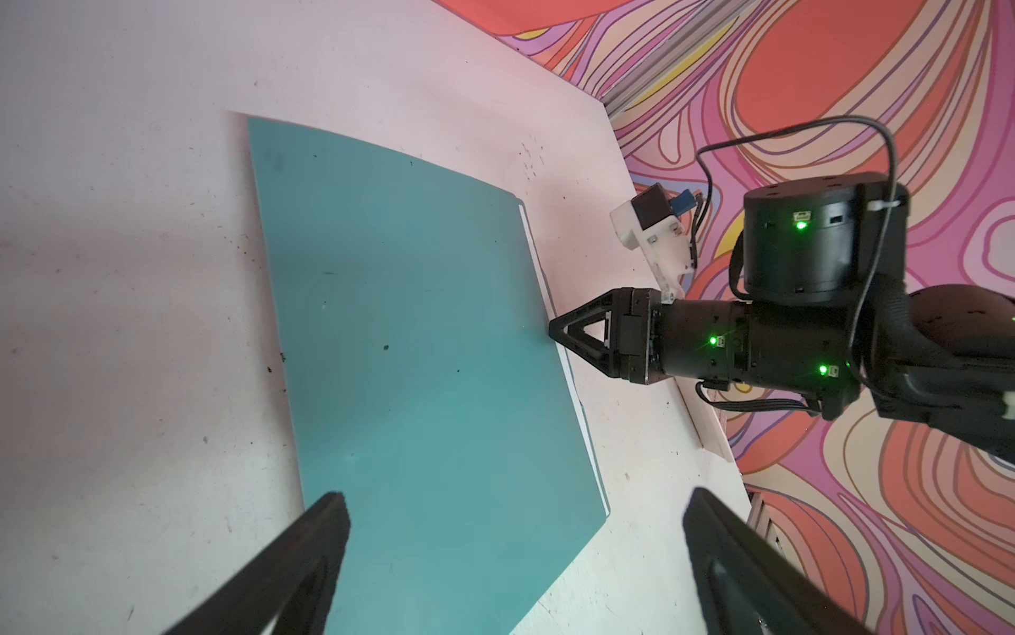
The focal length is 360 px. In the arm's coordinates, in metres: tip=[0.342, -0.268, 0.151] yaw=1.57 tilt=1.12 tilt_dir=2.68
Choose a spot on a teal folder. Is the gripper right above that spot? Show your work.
Teal folder: pixel (435, 417)
Going straight down, the gripper lands at: (327, 512)
Gap right in the image ≈ 0.057 m
Gap up in the image ≈ 0.052 m
Image right, in the arm's axes = (cos(yaw), sin(yaw)) = (cos(1.57), sin(1.57)) = (0.001, 1.000)
Image up, in the arm's axes = (-sin(yaw), cos(yaw)) = (-1.000, 0.001)
Move = gap right · image right + gap up · image up = 0.057 · (0.001, 1.000) + 0.052 · (-1.000, 0.001) = (-0.052, 0.057) m
Goal = tip + move = (0.342, -0.268) + (-0.052, 0.057) = (0.290, -0.211) m
Distance to move = √((-0.052)² + 0.057²) = 0.077 m
Lined up (within 0.02 m)? 0.077 ≥ 0.02, so no
